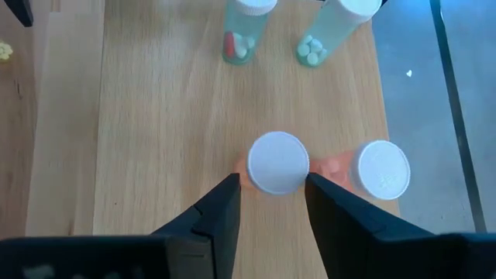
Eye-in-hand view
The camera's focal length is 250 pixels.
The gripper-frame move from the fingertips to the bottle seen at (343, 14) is 3.6 cm right, 7.1 cm up and 4.8 cm forward.
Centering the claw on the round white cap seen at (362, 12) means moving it 4.5 cm right and 7.2 cm up.
